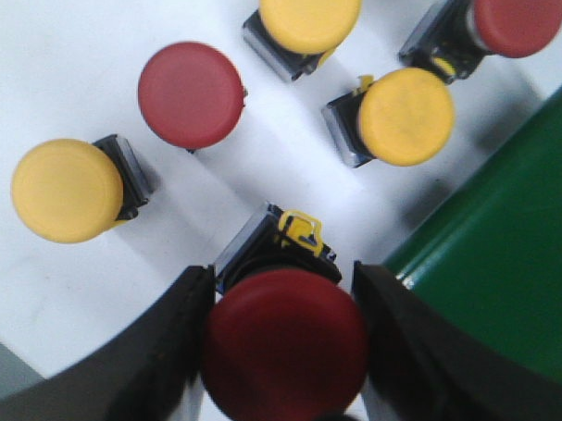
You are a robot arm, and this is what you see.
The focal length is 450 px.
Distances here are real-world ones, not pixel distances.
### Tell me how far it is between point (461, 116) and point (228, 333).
206 mm

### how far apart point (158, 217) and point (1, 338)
103 mm

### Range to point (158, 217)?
244 mm

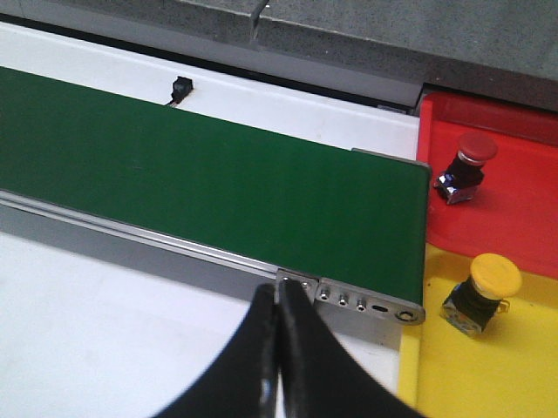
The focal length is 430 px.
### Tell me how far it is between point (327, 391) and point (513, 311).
398 mm

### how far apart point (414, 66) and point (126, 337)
428 mm

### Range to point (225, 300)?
385 mm

